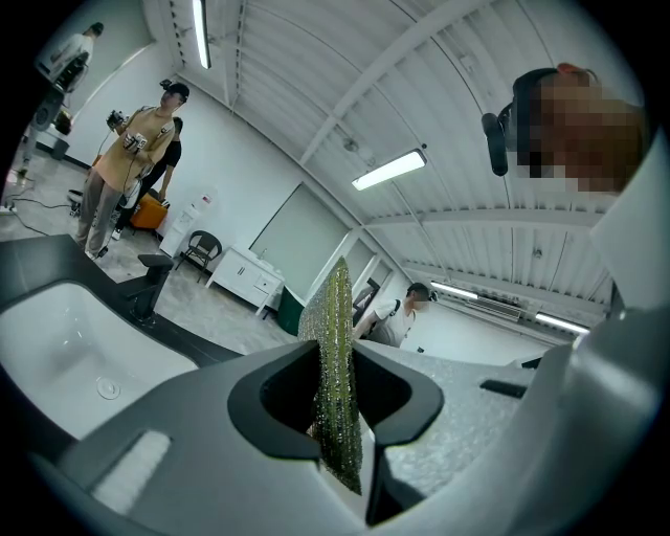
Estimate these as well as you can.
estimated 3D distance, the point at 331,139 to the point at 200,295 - 297 cm
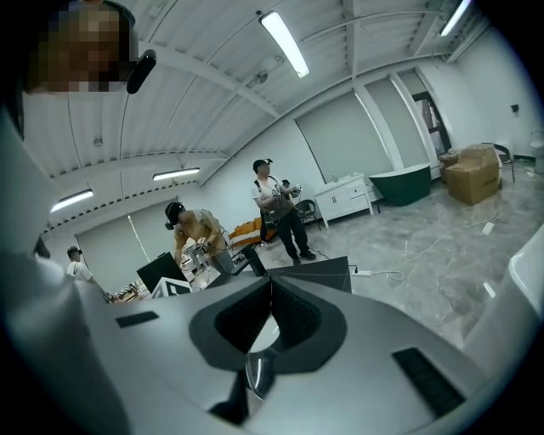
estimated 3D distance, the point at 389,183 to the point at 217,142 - 382 cm
